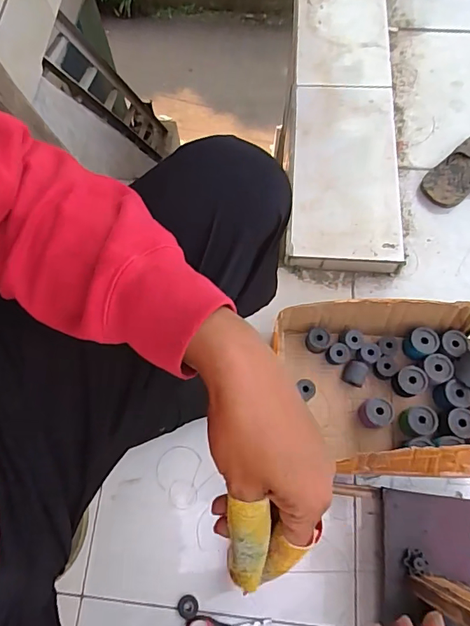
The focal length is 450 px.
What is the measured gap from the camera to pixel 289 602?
694mm

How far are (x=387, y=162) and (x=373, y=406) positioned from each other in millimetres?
457

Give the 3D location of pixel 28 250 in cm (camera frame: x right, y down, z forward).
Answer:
(-14.8, -4.5, 31.9)

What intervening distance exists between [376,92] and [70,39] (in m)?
1.30

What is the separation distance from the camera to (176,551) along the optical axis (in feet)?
2.36

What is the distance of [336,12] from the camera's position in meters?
1.01

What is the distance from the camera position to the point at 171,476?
0.75 metres

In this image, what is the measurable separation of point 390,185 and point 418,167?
149 mm

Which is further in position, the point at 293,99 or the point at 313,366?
the point at 293,99

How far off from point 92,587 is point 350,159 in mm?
843

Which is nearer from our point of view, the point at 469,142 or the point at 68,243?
the point at 68,243

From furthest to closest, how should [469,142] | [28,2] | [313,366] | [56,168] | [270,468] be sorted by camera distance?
[28,2]
[469,142]
[313,366]
[56,168]
[270,468]

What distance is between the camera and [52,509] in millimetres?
433

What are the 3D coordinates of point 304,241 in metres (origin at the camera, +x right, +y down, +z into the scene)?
(0.127, -0.131, 0.829)

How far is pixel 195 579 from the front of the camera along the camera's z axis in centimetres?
70.3

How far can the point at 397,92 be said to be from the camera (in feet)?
3.25

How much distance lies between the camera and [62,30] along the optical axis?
5.147 ft

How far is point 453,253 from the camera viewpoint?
0.86 m

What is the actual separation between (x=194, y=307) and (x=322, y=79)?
2.806 feet

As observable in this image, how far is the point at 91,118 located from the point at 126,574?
152.1 cm

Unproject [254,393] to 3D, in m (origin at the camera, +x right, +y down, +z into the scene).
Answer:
(0.012, 0.049, 0.284)

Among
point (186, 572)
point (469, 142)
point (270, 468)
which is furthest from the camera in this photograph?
point (469, 142)

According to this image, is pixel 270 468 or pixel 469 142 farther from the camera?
pixel 469 142
